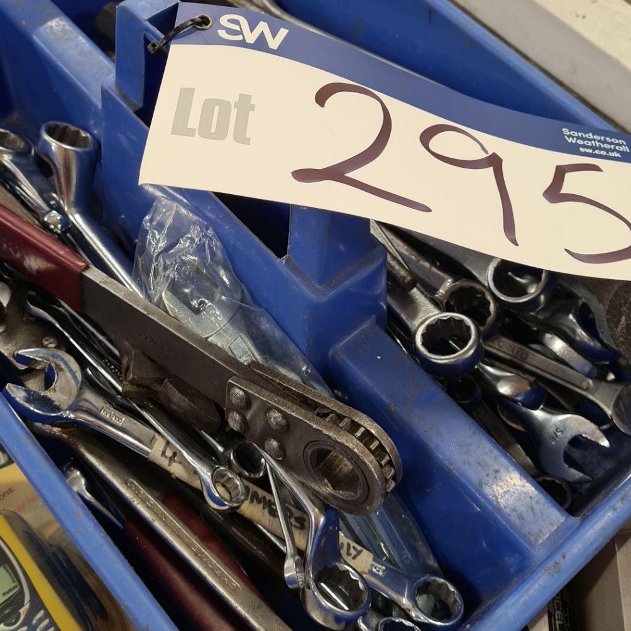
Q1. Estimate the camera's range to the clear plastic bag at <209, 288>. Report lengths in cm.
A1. 52.1 centimetres

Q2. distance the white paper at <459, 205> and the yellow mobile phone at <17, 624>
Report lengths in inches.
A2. 9.3 inches

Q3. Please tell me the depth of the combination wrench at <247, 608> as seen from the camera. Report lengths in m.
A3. 0.451 metres

